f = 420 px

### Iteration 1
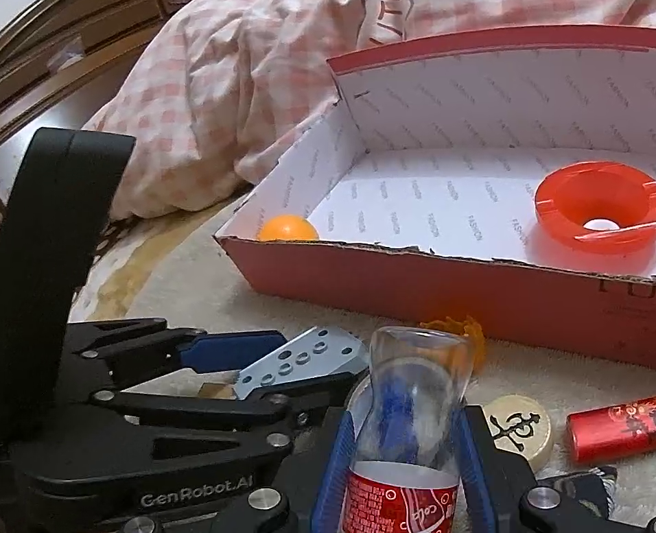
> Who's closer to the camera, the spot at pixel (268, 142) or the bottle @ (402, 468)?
the bottle @ (402, 468)
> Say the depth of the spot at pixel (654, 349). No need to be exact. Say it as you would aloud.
twelve centimetres
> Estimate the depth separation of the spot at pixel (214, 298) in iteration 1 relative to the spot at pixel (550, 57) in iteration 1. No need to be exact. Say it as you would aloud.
nine centimetres

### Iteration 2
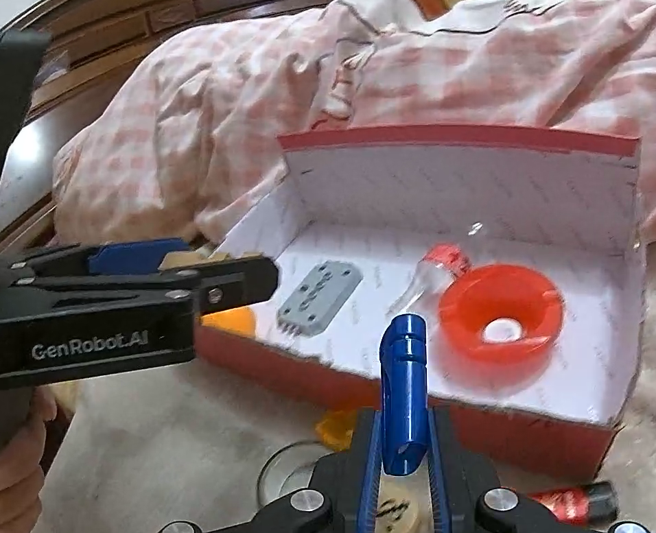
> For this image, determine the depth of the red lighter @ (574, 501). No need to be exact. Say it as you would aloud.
thirteen centimetres
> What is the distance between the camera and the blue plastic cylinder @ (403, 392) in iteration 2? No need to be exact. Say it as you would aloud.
eleven centimetres
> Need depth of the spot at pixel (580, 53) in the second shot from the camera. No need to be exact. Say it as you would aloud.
twenty-three centimetres
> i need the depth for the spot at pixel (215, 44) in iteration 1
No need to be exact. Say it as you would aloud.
forty-one centimetres
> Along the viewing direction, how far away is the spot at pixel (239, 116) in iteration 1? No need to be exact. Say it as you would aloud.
forty-two centimetres
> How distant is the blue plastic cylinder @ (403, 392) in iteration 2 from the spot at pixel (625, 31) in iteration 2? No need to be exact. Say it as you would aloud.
twenty-nine centimetres
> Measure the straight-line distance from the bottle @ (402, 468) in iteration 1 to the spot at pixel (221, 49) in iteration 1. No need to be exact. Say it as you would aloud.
forty-five centimetres
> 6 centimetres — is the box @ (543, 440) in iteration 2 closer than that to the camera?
nope
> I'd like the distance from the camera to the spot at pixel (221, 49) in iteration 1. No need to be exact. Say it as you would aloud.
forty-one centimetres
